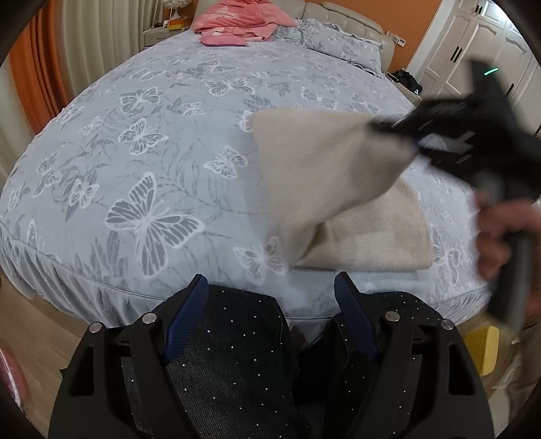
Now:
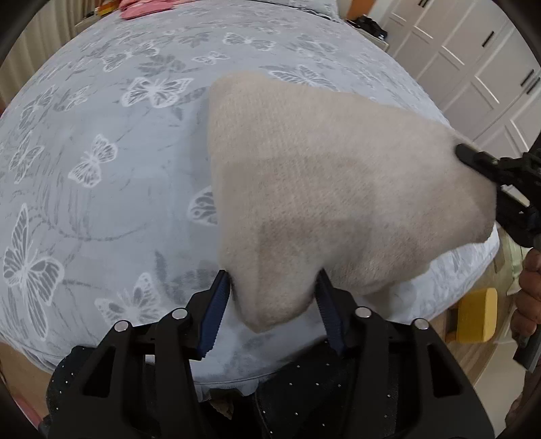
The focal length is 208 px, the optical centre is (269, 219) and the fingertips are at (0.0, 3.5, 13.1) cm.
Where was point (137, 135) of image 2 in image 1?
[261, 156]
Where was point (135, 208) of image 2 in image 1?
[267, 199]
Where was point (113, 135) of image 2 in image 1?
[241, 150]
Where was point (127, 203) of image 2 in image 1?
[260, 195]
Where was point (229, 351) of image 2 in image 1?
[319, 289]
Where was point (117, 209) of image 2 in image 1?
[253, 197]
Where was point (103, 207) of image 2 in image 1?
[242, 193]
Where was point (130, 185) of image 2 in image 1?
[261, 185]
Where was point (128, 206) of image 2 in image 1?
[262, 197]
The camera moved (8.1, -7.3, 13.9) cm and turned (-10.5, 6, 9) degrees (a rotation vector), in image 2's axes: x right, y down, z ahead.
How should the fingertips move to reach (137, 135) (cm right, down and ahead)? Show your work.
In image 1: (261, 156)
Lens distortion: too large to triangulate
Estimated depth: about 18.7 cm
Right of the camera: about -15.1 cm
Down from the camera: about -9.5 cm
From the fingertips = (right, down, depth) - fingertips = (-15.1, -9.5, 18.7) - (0.0, 3.5, 13.1) = (-15.1, -13.0, 5.6) cm
Would the fingertips close on that exact spot? no
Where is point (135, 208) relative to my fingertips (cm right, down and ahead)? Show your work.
In image 1: (267, 199)
Lens distortion: too large to triangulate
Estimated depth: about 16.1 cm
Right of the camera: about -12.2 cm
Down from the camera: about -1.0 cm
From the fingertips = (right, down, depth) - fingertips = (-12.2, -1.0, 16.1) - (0.0, 3.5, 13.1) = (-12.2, -4.5, 3.0) cm
Would the fingertips close on that exact spot? no
